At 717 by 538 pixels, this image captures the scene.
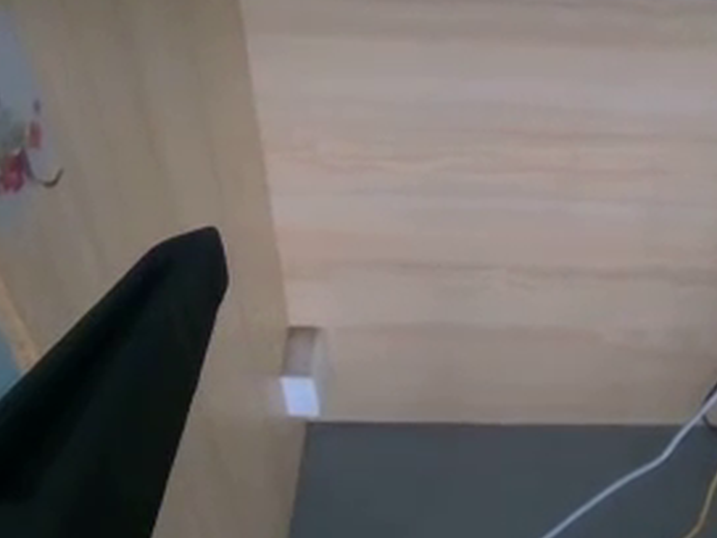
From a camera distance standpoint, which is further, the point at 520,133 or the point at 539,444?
the point at 539,444

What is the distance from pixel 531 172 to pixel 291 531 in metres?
0.57

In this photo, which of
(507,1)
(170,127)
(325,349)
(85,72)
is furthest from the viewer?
(325,349)

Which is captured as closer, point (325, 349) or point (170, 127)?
point (170, 127)

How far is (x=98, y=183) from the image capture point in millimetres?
534

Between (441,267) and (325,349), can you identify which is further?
(325,349)

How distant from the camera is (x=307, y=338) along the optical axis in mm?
1114

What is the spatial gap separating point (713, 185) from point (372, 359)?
48.2 centimetres

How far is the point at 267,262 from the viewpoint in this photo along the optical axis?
979 millimetres

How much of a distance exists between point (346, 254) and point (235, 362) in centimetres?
22.7

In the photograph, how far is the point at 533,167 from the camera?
3.051 feet

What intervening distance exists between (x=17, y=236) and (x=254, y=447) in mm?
546

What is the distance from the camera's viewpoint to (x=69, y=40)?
491 mm

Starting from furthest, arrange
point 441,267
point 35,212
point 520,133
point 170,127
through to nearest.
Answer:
point 441,267, point 520,133, point 170,127, point 35,212

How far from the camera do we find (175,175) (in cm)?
67.0

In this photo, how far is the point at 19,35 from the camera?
44.1 cm

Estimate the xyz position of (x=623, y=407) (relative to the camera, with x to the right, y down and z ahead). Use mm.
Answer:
(377, 200, 1214)

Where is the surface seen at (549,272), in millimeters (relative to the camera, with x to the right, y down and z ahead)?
(229, 9, 1035)

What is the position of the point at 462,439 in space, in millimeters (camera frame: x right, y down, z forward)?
(152, 244, 1245)

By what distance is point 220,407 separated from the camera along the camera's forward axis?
0.81 m

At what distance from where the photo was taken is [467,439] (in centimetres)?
124.5

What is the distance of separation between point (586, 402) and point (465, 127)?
0.50 metres

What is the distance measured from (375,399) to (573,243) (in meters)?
0.38
